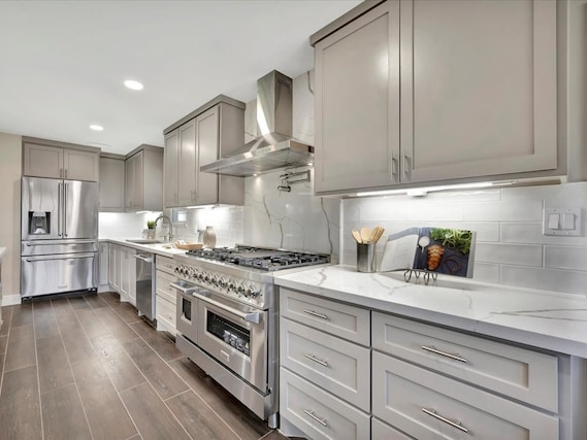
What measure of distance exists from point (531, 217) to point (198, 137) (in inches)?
110

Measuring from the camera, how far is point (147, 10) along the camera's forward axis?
157 centimetres

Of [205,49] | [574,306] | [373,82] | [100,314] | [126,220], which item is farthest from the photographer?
[126,220]

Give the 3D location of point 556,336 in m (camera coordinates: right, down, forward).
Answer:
(0.71, 0.31, 0.77)

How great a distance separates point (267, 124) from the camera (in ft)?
7.67

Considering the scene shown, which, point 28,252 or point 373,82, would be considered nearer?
point 373,82

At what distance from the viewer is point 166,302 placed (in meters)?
2.77

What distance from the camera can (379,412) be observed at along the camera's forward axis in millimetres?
1152

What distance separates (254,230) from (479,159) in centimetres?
200

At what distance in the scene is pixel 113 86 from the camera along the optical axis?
2.42 m

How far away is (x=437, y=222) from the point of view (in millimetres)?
1550

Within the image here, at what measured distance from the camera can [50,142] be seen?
4.12 meters

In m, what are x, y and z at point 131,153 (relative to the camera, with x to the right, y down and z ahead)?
(-2.80, -1.16, 4.81)

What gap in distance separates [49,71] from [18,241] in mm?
3003

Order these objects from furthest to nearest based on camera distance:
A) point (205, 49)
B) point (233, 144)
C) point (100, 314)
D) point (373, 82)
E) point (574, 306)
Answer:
point (100, 314)
point (233, 144)
point (205, 49)
point (373, 82)
point (574, 306)

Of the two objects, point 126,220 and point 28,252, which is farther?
point 126,220

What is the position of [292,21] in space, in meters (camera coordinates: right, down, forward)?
(-0.01, -1.17, 1.65)

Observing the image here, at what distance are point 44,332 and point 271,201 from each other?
9.24 feet

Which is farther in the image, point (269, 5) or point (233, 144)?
point (233, 144)

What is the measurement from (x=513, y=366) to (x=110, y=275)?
5050mm

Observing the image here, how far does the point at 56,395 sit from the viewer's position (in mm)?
1878

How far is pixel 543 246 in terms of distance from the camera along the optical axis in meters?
1.24

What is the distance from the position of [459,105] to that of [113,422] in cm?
246
